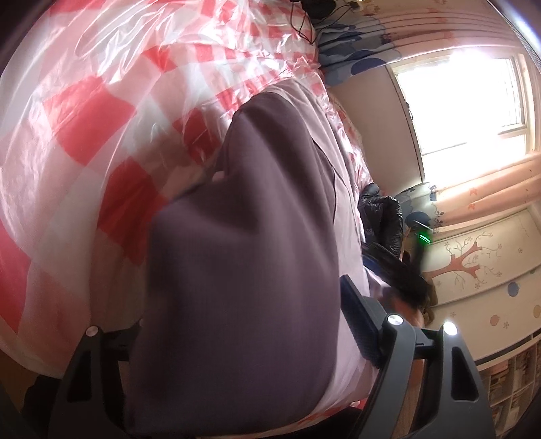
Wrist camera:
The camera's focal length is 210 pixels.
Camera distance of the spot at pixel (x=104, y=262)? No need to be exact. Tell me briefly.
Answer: About 8 cm.
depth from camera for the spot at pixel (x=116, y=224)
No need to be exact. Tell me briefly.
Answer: About 9 cm.
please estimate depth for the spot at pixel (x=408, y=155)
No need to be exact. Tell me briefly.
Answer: The camera is 112 cm from the spot at pixel (x=408, y=155).
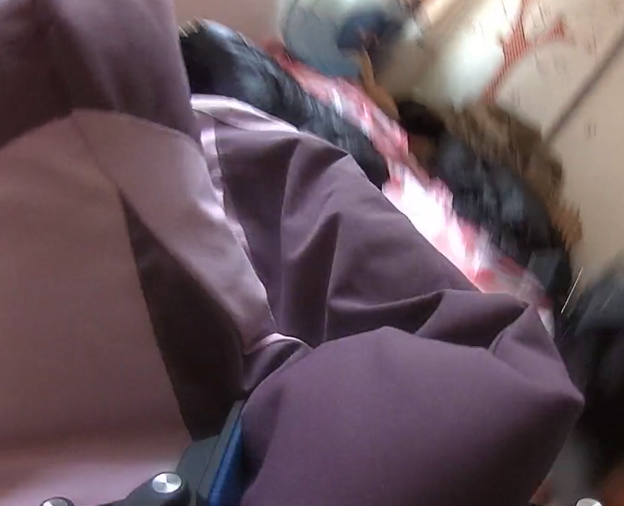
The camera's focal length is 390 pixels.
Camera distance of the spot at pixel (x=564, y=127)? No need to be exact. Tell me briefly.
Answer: About 119 cm.
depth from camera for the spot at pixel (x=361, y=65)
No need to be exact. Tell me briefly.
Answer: About 131 cm.
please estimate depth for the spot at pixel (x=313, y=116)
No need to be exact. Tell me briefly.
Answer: The camera is 61 cm from the spot at pixel (x=313, y=116).
